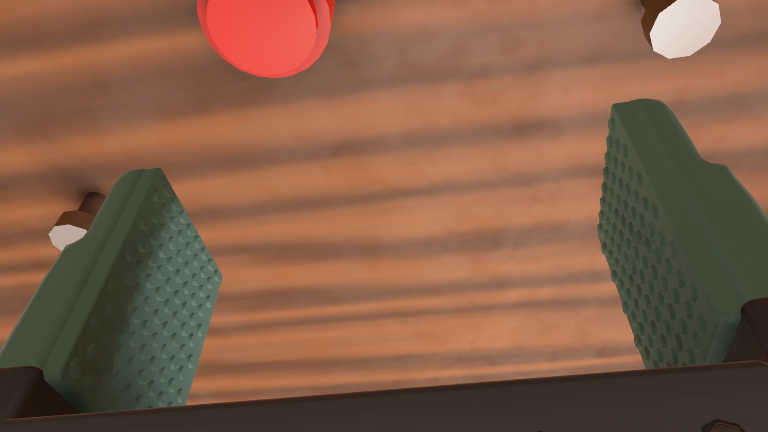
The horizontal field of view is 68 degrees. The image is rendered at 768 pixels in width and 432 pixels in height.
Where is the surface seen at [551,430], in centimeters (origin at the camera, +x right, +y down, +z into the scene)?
(1.8, 2.3, 6.0)

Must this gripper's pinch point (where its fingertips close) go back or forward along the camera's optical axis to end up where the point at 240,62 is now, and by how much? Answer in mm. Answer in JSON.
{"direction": "forward", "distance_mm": 98}

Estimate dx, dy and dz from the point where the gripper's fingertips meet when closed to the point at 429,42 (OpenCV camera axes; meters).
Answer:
(0.020, -0.076, 0.129)

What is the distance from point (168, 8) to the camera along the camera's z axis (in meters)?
0.251

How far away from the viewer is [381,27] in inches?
10.05

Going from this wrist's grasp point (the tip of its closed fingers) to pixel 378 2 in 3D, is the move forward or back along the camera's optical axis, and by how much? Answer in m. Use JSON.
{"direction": "forward", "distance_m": 0.116}

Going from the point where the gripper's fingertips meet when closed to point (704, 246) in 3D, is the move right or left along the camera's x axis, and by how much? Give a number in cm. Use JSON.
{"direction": "right", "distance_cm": 4.5}

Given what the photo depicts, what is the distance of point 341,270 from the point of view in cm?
37.0

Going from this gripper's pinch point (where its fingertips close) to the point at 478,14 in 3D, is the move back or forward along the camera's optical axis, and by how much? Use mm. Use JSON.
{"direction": "forward", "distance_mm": 119}

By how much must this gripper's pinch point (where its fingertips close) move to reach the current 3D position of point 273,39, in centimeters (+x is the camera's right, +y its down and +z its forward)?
(-4.4, -6.6, 9.1)

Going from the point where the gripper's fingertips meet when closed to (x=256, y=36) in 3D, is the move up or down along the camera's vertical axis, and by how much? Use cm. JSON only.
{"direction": "up", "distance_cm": 6.7}

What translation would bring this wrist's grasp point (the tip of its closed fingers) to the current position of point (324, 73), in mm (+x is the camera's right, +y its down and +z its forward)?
(-30, -65, 140)

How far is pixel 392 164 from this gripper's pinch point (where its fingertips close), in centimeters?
17.9

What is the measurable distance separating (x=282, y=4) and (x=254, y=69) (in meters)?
0.031

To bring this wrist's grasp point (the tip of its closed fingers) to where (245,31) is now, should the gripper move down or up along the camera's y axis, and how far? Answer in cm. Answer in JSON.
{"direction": "up", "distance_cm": 6.8}

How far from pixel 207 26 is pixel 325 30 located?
4.7 centimetres

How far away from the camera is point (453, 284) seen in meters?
0.378

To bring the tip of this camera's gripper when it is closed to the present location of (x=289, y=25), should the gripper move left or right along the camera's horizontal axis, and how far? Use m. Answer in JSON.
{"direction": "left", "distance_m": 0.037}

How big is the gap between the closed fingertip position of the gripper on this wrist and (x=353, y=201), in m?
0.198

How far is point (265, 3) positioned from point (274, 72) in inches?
1.13
